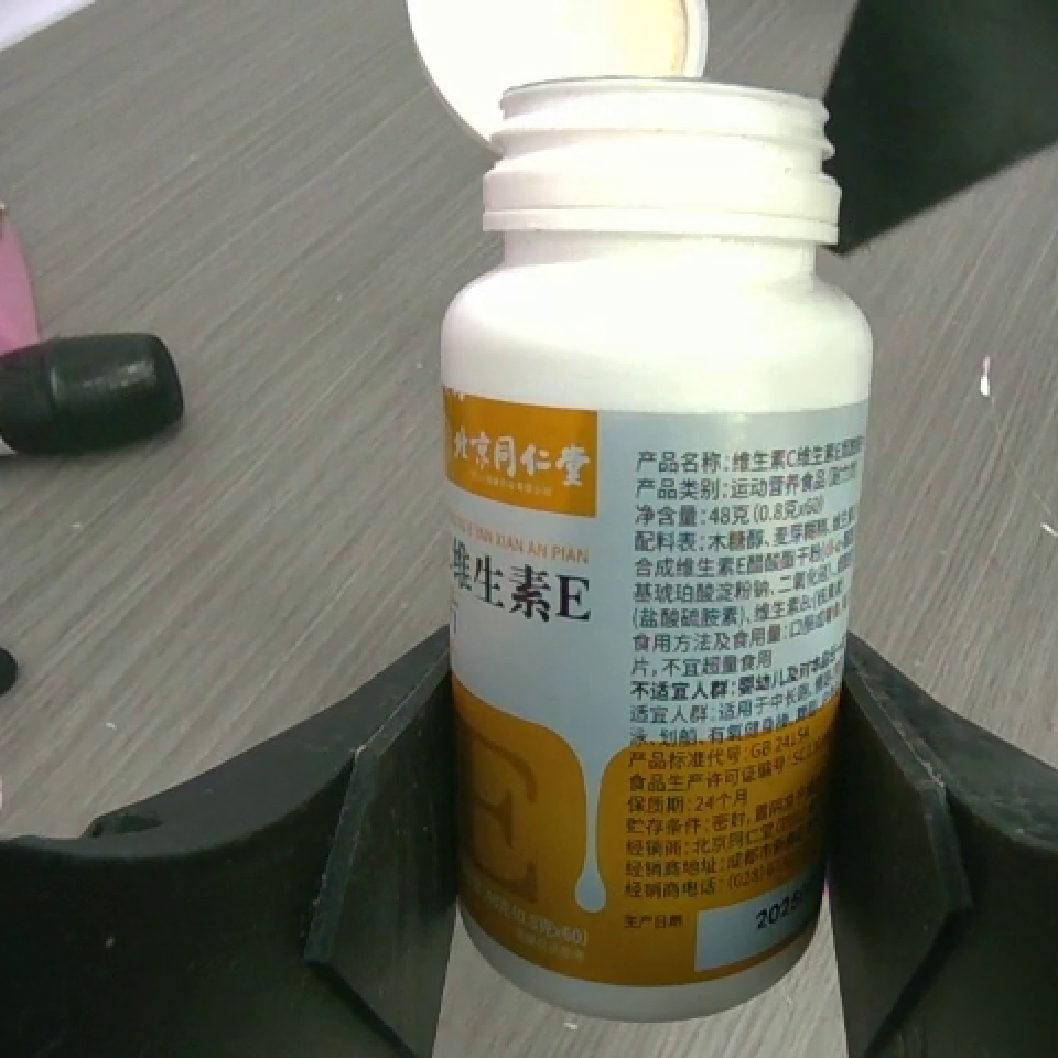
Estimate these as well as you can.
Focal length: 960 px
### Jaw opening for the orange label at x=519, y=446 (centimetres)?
1.0 cm

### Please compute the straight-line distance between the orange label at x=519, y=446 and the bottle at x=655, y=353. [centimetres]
1.7 cm

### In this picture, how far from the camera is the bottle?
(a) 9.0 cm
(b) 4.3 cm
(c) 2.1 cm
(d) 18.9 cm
a

